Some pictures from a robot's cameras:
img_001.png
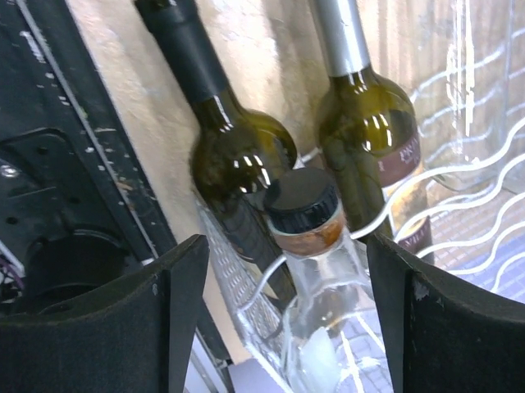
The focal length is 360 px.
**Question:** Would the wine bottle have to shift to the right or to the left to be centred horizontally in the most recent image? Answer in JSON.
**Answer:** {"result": "left"}

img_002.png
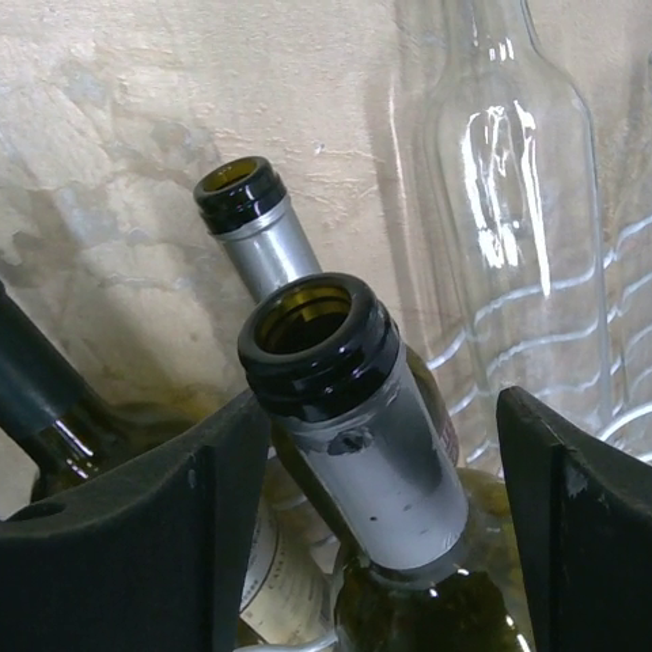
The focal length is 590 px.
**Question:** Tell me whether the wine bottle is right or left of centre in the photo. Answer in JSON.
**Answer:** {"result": "right"}

